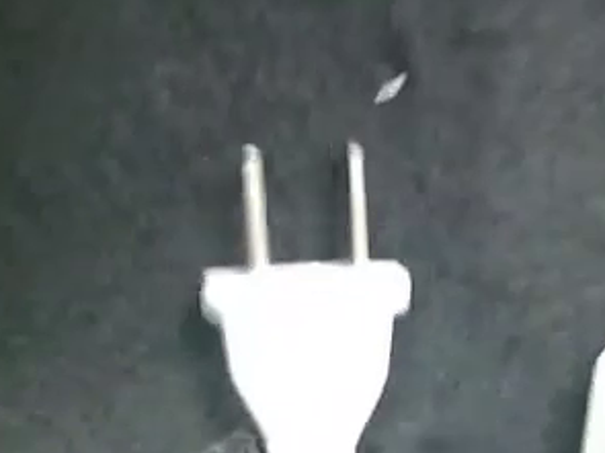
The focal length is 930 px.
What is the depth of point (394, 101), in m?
0.12
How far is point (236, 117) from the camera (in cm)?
11.5
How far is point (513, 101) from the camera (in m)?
0.12
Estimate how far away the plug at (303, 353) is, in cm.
11.1
